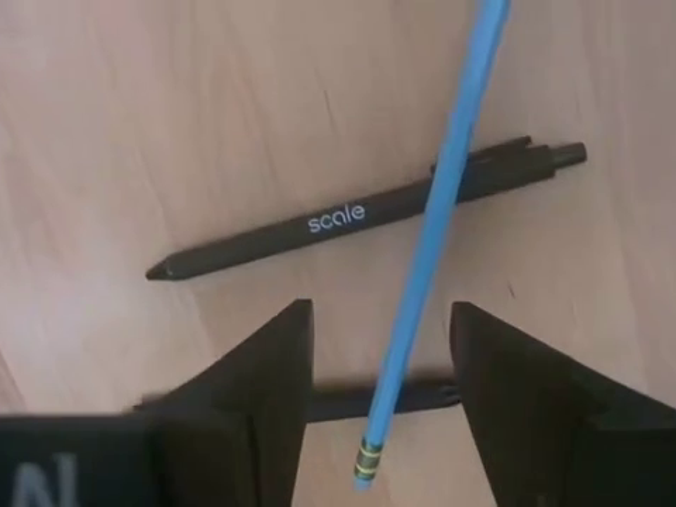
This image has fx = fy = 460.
Q: Are the camera and the black pen at column 359, row 211 less than 20 cm apart?
A: Yep.
Q: Camera-to-light blue pencil at column 437, row 231 range? Round it.
A: 14 cm.
Q: Tell me the distance from the viewpoint to the surface at column 23, row 255. Round it.
A: 18 cm.
Q: Tell me how far into the scene the surface at column 411, row 251 sits, measured from the camera. Round it.
A: 15 cm.
Q: Where along the depth axis is the surface at column 300, row 254, counting from the camera? Round it.
A: 16 cm.
Q: How much distance separates the camera from the surface at column 226, row 126? Round it.
A: 15 cm.
